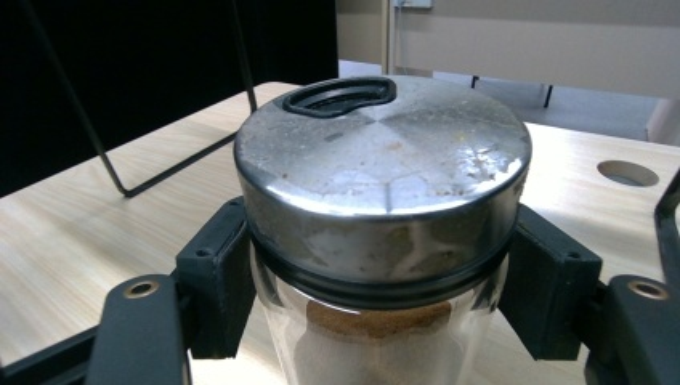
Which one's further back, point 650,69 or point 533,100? Point 533,100.
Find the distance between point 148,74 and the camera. 99.8 cm.
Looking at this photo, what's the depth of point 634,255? 25.5 cm.
